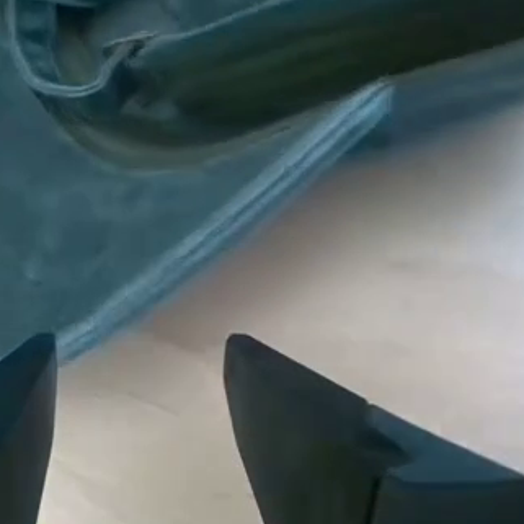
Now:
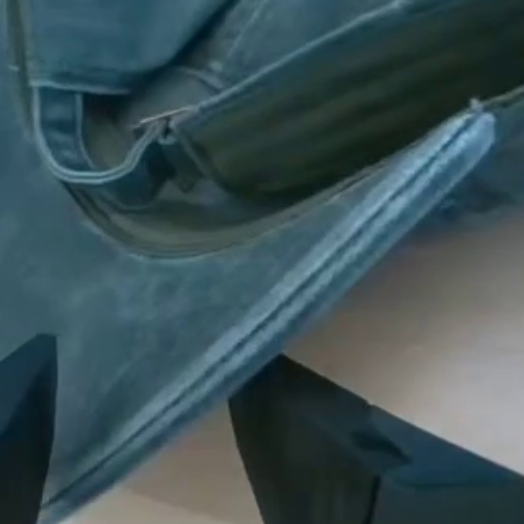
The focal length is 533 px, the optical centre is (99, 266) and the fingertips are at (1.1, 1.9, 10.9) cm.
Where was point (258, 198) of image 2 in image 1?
[210, 120]
